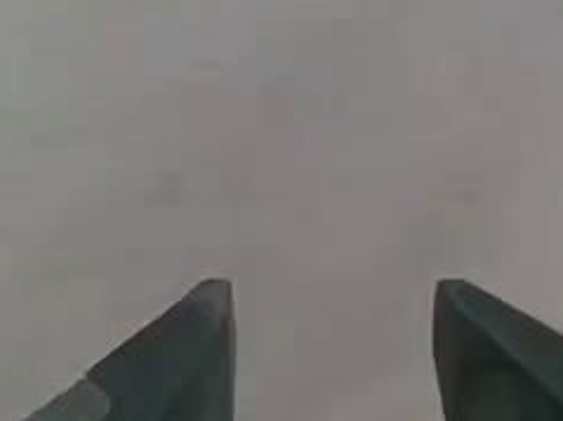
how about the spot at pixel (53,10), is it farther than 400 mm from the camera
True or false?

False.

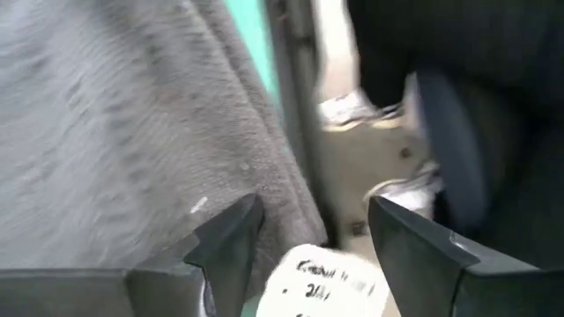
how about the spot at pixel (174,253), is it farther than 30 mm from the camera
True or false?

True.

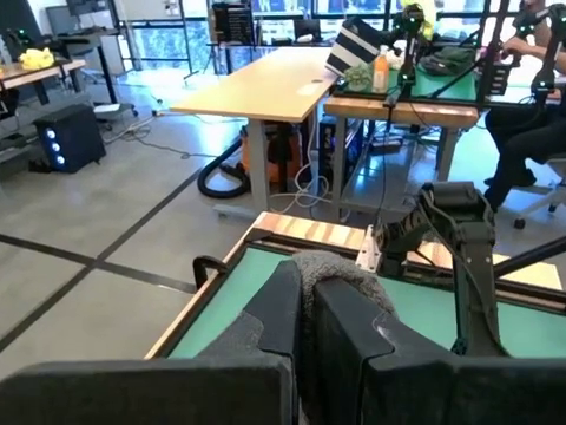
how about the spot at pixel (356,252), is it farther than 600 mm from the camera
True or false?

True.

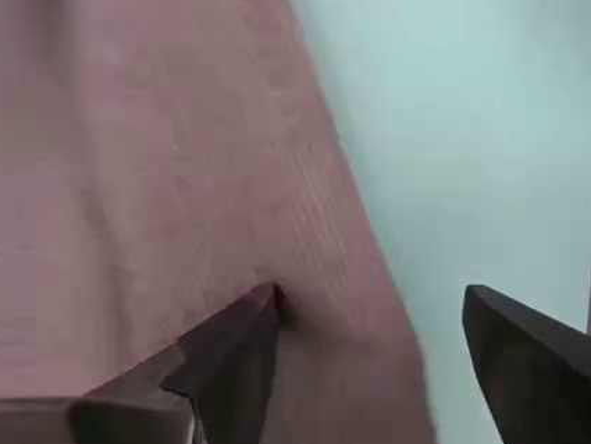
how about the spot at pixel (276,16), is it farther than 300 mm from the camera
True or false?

False.

